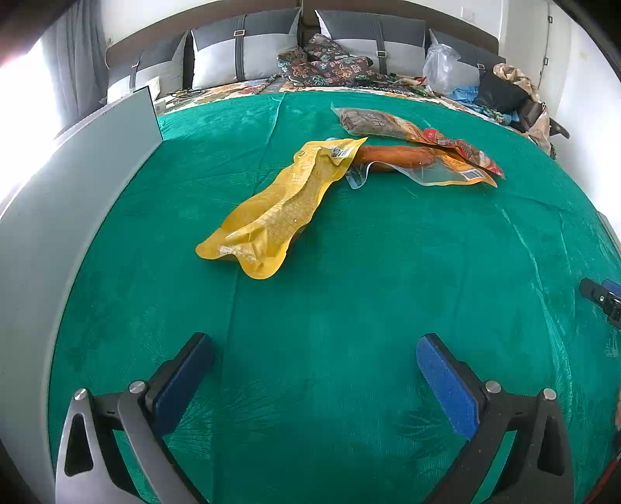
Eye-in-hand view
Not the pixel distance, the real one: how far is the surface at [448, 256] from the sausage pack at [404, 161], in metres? 0.099
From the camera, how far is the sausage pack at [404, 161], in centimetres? 19.1
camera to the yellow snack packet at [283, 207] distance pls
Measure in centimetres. 13.6
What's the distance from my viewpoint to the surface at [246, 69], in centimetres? 79.4
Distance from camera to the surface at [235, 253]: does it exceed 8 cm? Yep
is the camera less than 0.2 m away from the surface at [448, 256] Yep
